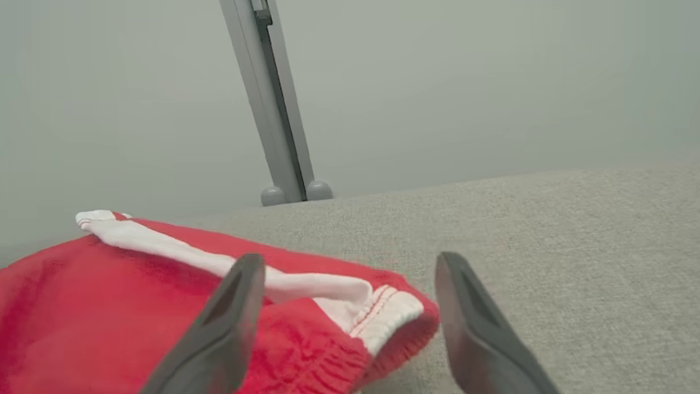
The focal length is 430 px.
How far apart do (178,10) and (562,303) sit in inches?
22.84

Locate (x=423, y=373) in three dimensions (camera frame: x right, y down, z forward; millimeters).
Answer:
(29, 70, 167)

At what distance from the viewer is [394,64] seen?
59.4 centimetres

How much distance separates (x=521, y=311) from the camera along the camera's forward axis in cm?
19.2

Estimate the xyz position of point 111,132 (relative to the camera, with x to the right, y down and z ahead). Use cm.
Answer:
(-36.5, -9.7, 65.3)

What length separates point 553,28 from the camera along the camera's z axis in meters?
0.564

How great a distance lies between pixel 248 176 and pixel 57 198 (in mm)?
333

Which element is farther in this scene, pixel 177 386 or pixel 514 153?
pixel 514 153

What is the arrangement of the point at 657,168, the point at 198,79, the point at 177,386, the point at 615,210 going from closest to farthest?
1. the point at 177,386
2. the point at 615,210
3. the point at 657,168
4. the point at 198,79

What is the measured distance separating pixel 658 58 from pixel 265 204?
58.8 cm

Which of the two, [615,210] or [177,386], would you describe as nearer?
[177,386]

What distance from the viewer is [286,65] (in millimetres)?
603

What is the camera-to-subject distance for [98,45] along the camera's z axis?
596mm

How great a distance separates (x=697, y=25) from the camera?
55.2cm

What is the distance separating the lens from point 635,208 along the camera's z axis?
0.262 metres

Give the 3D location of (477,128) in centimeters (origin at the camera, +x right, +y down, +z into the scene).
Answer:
(18.2, -9.8, 62.8)

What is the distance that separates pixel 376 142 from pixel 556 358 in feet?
1.648

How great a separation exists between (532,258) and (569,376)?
7.9 centimetres

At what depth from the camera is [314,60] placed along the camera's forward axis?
0.596m

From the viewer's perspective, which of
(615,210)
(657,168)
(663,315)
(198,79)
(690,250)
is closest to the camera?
(663,315)

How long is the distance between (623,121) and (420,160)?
287 millimetres

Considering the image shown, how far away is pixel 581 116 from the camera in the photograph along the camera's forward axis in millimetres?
612
